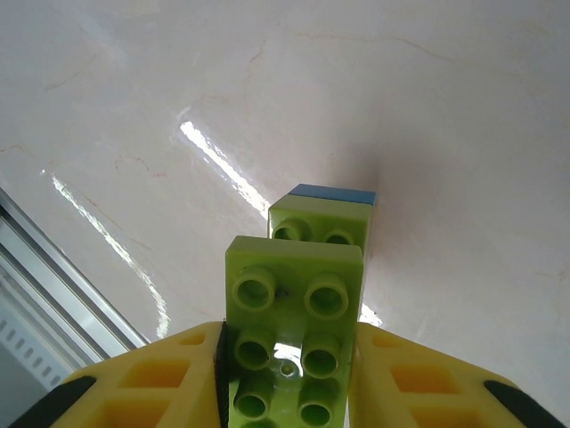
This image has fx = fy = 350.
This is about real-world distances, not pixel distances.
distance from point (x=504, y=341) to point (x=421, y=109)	12.7 cm.
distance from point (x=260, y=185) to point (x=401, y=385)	13.8 cm.
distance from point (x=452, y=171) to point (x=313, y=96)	7.6 cm.
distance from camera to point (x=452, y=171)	16.4 cm.
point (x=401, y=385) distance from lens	7.0 cm.
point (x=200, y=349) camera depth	7.5 cm.
